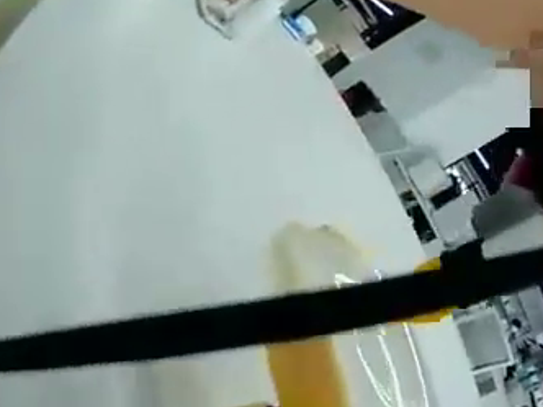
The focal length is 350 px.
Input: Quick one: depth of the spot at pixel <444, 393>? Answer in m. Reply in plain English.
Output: About 0.468 m from the camera.
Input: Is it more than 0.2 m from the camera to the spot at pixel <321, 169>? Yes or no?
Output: Yes.
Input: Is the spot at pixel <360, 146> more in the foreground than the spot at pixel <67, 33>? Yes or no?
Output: No.
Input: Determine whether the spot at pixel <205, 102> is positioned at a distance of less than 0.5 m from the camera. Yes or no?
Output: Yes.
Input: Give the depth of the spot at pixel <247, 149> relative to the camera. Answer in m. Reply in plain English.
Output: The depth is 0.351 m.
